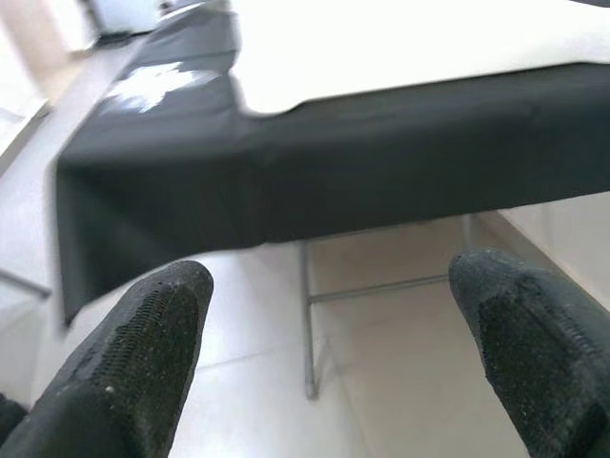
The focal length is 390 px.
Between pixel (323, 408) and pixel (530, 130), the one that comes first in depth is pixel (530, 130).
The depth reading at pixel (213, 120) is 13.2 inches.
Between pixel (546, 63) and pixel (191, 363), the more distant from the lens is pixel (546, 63).
